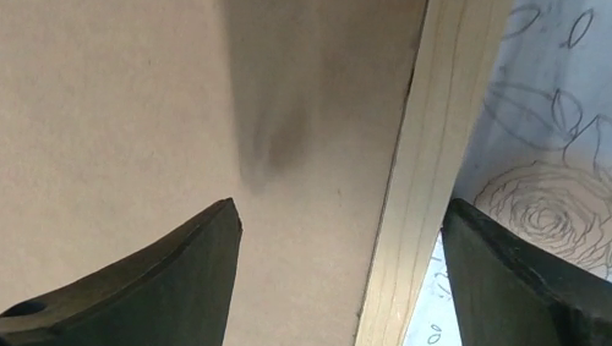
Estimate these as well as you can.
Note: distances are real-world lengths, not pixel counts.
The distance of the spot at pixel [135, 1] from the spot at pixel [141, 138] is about 4.8cm.
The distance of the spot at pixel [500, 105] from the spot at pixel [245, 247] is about 10.1cm.
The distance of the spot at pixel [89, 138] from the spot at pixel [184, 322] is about 10.4cm.
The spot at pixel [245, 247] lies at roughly 18.6cm from the camera.
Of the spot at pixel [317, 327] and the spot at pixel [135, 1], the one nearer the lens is the spot at pixel [135, 1].
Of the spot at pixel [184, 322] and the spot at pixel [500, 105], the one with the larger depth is the spot at pixel [500, 105].
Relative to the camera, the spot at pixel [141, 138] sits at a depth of 17.2cm.
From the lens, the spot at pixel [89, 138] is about 18.3cm away.
